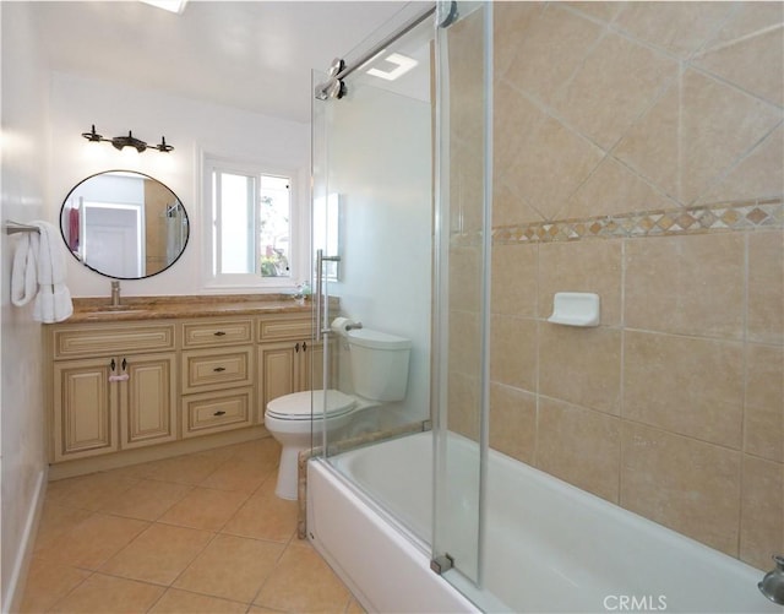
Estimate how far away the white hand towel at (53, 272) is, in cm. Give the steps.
Opposite edges: (49, 223), (49, 324)
True size: about 34.2 cm
Size in pixels = 324 - 223 = 101 px
Focal length: about 450 px
Distance = focal length * true size / size in pixels = 450 * 34.2 / 101 = 152.4 cm
